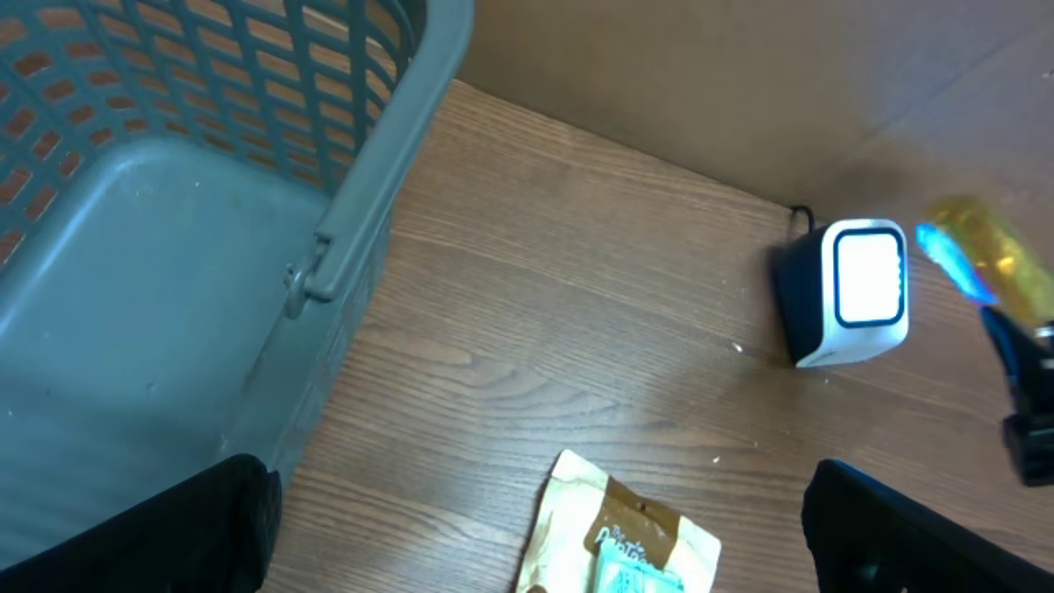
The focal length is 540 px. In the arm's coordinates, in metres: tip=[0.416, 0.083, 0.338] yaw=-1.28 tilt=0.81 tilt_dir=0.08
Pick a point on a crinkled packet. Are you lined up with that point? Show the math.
Crinkled packet: at (590, 513)
Going straight down, the gripper lands at: (431, 481)
Offset right in the picture: about 0.122 m
Offset up in the picture: about -0.022 m
Picture right, in the arm's axes = (cos(yaw), sin(yaw)) = (cos(-1.28), sin(-1.28)) = (0.287, -0.958)
Picture up, in the arm's axes = (-sin(yaw), cos(yaw)) = (0.958, 0.287)
Move = offset right * picture right + offset up * picture up = 0.122 * (0.287, -0.958) + (-0.022) * (0.958, 0.287) = (0.014, -0.123) m
New position = tip + move = (0.416, 0.083) + (0.014, -0.123) = (0.430, -0.040) m
Distance to move = sqrt(0.014^2 + (-0.123)^2) = 0.124 m
Lined up (within 0.02 m)? 0.124 >= 0.02, so no
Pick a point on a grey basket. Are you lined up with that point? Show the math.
Grey basket: at (214, 122)
Going straight down, the gripper lands at: (431, 481)
Offset right in the picture: about -0.177 m
Offset up in the picture: about 0.245 m
Picture right, in the arm's axes = (cos(yaw), sin(yaw)) = (cos(-1.28), sin(-1.28)) = (0.287, -0.958)
Picture up, in the arm's axes = (-sin(yaw), cos(yaw)) = (0.958, 0.287)
Move = offset right * picture right + offset up * picture up = -0.177 * (0.287, -0.958) + 0.245 * (0.958, 0.287) = (0.184, 0.240) m
New position = tip + move = (0.416, 0.083) + (0.184, 0.240) = (0.600, 0.323) m
Distance to move = sqrt(0.184^2 + 0.240^2) = 0.302 m
Lined up (within 0.02 m)? 0.302 >= 0.02, so no
